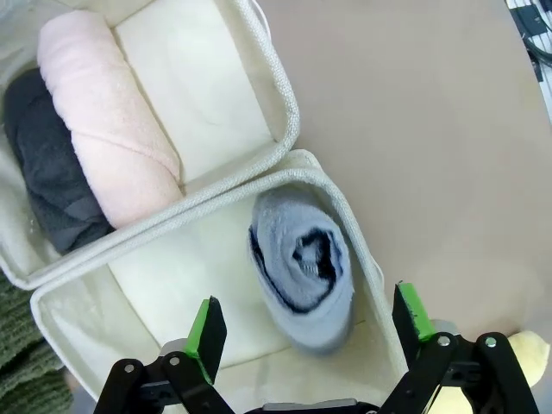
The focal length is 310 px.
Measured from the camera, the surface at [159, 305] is 0.310 m away.
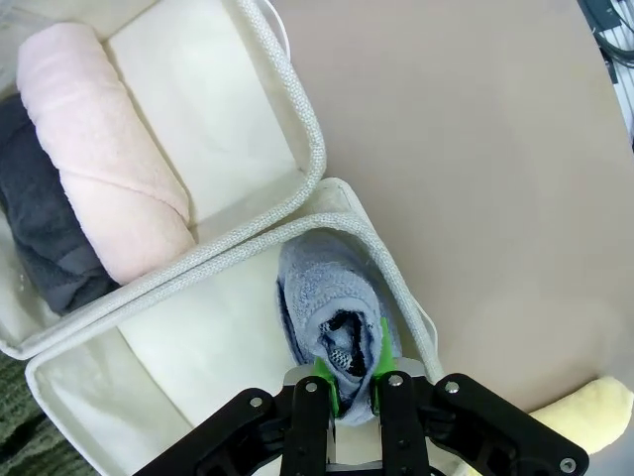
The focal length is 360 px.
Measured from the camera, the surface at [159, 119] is 0.256 m away.
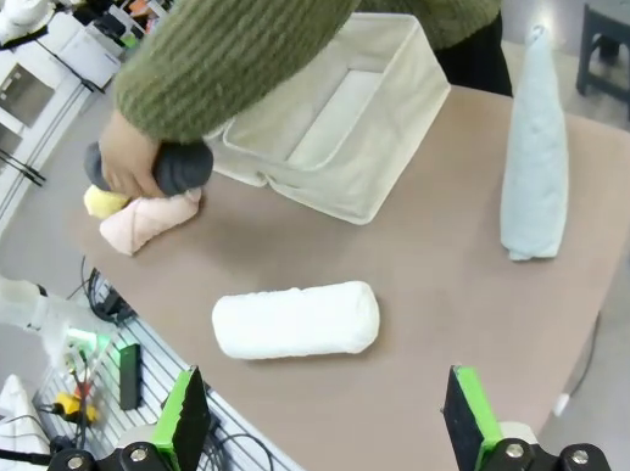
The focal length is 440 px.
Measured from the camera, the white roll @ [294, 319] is 0.520 m away.
